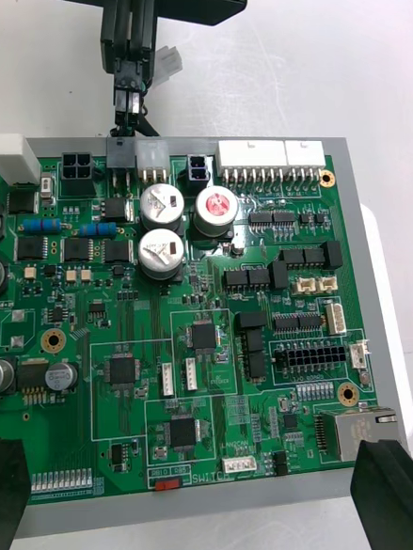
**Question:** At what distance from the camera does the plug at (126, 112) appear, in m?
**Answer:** Roughly 0.157 meters from the viewpoint.

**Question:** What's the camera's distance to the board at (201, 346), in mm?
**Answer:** Looks like 149 millimeters.

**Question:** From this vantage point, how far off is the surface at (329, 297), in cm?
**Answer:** Approximately 16.3 centimeters.

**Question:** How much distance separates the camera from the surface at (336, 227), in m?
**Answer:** I'd say 0.172 meters.

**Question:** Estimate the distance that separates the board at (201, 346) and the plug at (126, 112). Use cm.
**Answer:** I'd say 10.4 centimeters.

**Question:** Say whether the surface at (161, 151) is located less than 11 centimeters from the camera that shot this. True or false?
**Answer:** false

